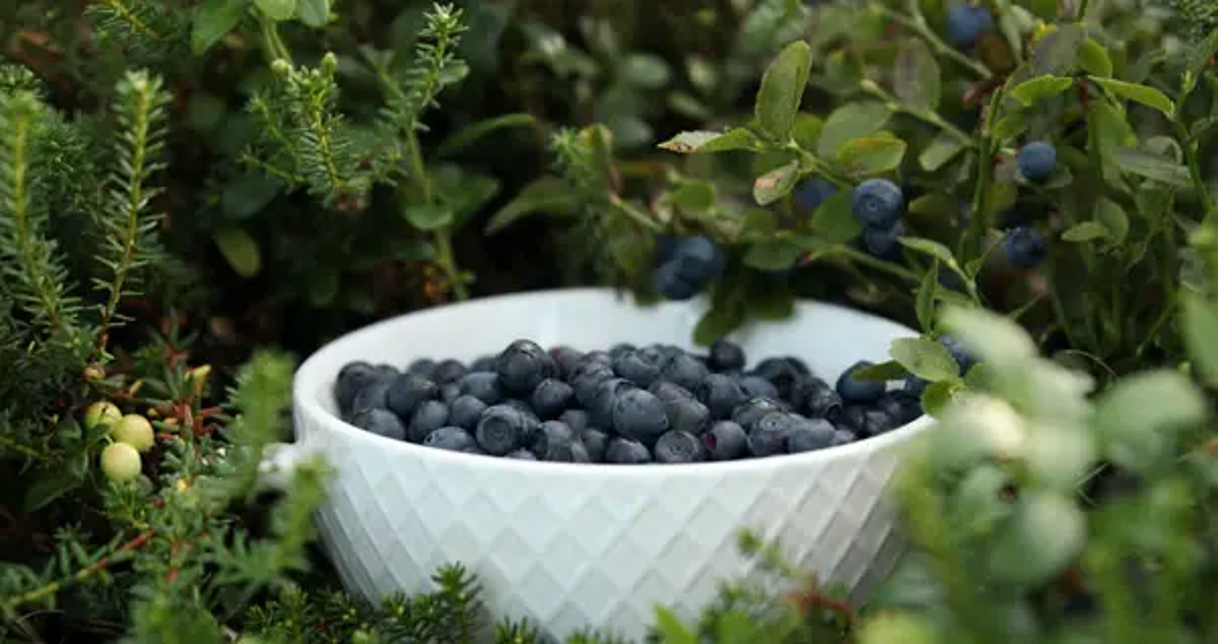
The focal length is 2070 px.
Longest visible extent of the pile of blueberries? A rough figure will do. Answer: 10 centimeters
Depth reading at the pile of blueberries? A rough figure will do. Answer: 36 centimeters
